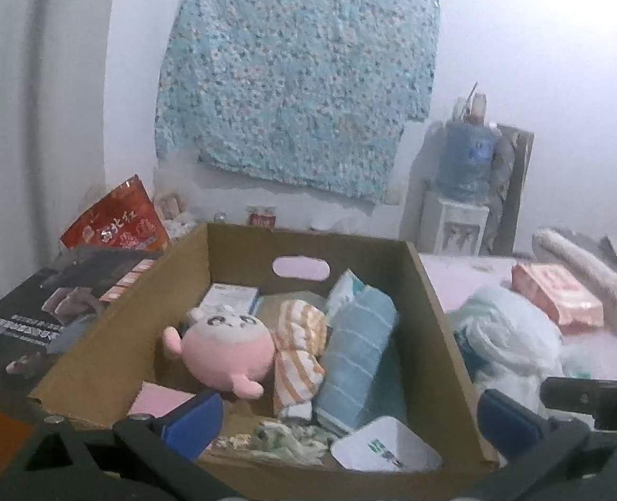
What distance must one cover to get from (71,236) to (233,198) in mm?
925

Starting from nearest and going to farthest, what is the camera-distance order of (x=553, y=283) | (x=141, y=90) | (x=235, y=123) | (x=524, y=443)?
1. (x=524, y=443)
2. (x=553, y=283)
3. (x=141, y=90)
4. (x=235, y=123)

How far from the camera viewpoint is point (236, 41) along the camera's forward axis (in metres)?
1.77

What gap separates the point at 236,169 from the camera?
200.1 cm

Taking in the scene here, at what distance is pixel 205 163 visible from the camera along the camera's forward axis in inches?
79.15

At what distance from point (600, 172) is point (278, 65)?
6.490ft

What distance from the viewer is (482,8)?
1.68 meters

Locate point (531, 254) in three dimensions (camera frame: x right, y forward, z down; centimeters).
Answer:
(132.6, 209.5, -0.5)

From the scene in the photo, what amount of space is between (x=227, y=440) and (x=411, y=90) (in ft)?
6.40

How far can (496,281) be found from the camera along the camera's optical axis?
0.72 meters

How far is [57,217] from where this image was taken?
1462mm

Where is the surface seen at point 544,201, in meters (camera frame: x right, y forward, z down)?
(1.362, 2.000, -0.326)

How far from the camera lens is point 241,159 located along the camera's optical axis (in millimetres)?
1988

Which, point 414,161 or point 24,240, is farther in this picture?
point 414,161

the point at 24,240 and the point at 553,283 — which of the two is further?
the point at 24,240

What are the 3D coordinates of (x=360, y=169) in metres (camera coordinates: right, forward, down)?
(0.262, 2.024, -0.428)

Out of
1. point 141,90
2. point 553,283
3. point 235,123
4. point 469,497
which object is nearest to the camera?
point 469,497

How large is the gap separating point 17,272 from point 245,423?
148.0cm

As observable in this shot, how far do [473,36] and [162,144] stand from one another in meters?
1.72

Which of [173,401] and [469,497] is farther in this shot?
[173,401]

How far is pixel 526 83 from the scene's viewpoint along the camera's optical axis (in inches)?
70.67

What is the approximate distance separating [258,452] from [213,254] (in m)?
0.35

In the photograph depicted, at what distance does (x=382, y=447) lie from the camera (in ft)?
0.84
